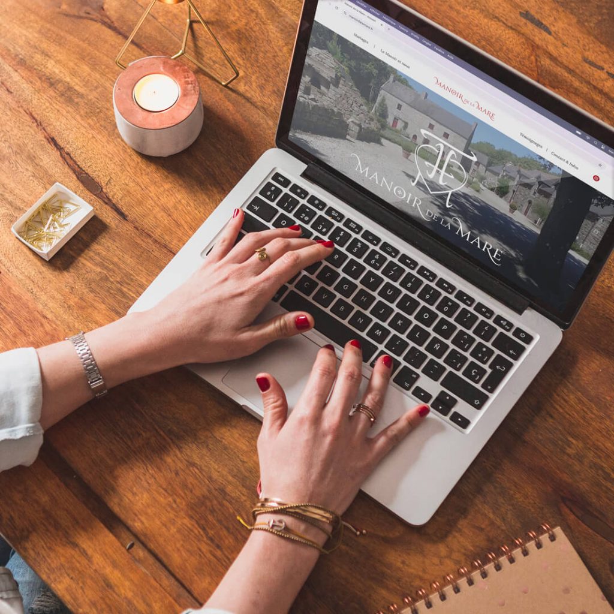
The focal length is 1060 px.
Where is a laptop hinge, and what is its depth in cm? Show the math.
Position in the image: (417, 238)
Edge pixels: (306, 168), (526, 308)
Span in pixels = √((526 - 306)² + (308 - 168)²) = 261 px
Actual span ≈ 23.1 cm
Distance = focal length × actual span / span in pixels = 1060 × 23.1 / 261 = 93.8 cm
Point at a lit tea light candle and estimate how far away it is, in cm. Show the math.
Position in the image: (156, 92)
Edge pixels: (133, 94), (178, 90)
Span in pixels = √((178 - 133)² + (94 - 90)²) = 45 px
Actual span ≈ 4.1 cm
Distance = focal length × actual span / span in pixels = 1060 × 4.1 / 45 = 96.6 cm
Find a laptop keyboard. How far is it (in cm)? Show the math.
Position in the image: (393, 307)
Edge pixels: (253, 196), (496, 388)
Span in pixels = √((496 - 253)² + (388 - 196)²) = 310 px
Actual span ≈ 26.8 cm
Distance = focal length × actual span / span in pixels = 1060 × 26.8 / 310 = 91.6 cm
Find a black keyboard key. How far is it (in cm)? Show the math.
Position in the image: (327, 324)
Edge pixels: (285, 297), (373, 354)
Span in pixels = √((373 - 285)² + (354 - 297)²) = 105 px
Actual span ≈ 9.0 cm
Distance = focal length × actual span / span in pixels = 1060 × 9.0 / 105 = 90.9 cm
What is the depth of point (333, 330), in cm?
91.3
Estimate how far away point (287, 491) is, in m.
0.849
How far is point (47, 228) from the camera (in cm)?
94.1
